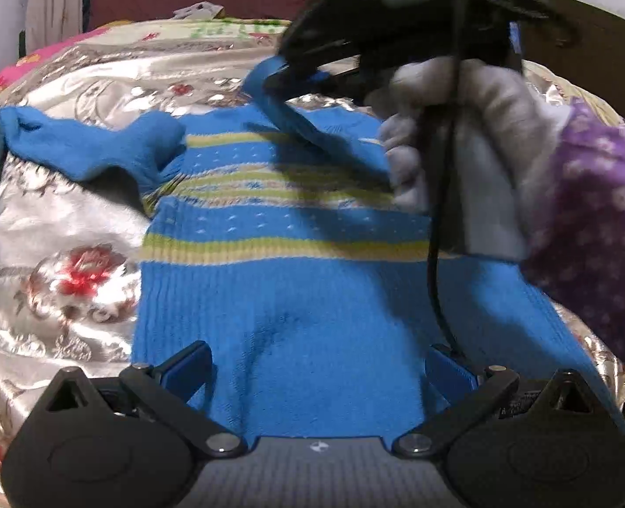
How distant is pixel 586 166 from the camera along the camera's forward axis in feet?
0.269

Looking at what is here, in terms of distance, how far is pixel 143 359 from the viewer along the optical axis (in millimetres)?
146

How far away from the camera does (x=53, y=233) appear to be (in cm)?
19.8

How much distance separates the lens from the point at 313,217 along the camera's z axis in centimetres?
25.5

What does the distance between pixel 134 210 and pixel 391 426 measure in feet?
0.781

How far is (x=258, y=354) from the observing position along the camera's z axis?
160 mm

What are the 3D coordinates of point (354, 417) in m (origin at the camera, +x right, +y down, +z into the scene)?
(0.020, 0.079, 0.144)

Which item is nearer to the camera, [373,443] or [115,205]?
[373,443]

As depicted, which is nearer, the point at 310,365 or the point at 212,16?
the point at 310,365

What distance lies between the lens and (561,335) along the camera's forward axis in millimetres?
209

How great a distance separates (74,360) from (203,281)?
95 millimetres

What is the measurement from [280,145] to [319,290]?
18.0 cm

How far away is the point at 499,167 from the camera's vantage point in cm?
11.5

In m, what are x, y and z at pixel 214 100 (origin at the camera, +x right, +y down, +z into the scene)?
(-0.134, -0.210, 0.400)

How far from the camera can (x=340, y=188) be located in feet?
0.950

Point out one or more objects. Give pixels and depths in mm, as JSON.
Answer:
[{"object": "shiny flowered bedspread", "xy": [54, 210], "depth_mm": 215}, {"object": "blue striped sweater", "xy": [299, 281], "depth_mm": 200}]

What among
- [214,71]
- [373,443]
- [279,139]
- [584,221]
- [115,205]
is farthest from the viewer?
[214,71]
